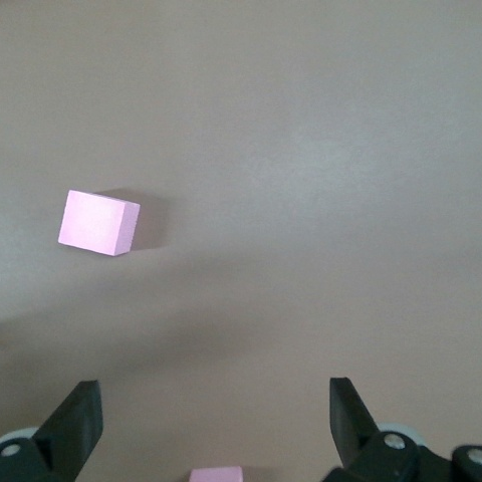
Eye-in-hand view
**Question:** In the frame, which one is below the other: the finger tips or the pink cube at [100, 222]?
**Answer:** the finger tips

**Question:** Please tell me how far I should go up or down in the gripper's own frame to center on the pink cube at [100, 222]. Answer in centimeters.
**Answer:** 5.2 cm up

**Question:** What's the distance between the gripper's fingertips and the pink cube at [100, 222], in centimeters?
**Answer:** approx 29.7 cm

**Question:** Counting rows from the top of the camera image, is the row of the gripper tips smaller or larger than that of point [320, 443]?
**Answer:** smaller

